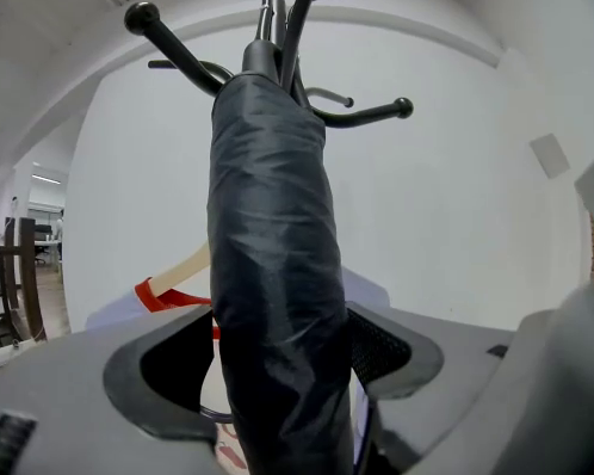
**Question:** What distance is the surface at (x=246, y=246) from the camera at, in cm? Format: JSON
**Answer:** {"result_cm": 8.0}

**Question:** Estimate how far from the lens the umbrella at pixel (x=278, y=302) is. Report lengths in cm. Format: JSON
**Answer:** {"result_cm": 7.8}

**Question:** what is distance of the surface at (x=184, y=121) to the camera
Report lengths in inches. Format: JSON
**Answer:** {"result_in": 18.7}

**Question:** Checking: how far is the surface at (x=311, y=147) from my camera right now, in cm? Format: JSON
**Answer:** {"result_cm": 9.3}

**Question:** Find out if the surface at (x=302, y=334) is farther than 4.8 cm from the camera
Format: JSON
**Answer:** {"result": true}

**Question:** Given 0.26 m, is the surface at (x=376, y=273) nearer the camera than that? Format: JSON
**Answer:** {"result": false}

